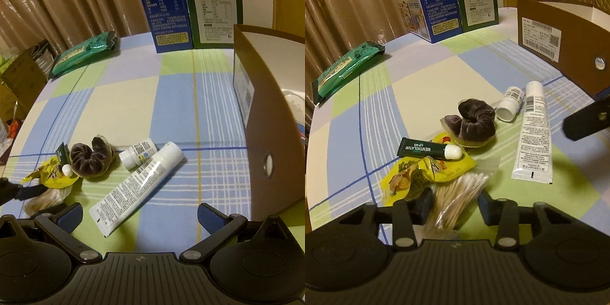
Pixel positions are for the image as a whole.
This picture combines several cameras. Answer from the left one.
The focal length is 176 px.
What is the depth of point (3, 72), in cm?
68.0
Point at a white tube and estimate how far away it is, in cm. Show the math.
Pixel: (138, 185)
Edges: (96, 225), (177, 146)
Apparent span = sqrt((177 - 96)^2 + (225 - 146)^2) = 113 px
True span ≈ 13.9 cm
Depth = focal length * true span / apparent span = 176 * 13.9 / 113 = 21.6 cm
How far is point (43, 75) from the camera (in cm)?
105.8
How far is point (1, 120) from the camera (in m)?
0.802
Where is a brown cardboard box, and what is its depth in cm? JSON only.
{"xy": [276, 117], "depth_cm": 10.4}
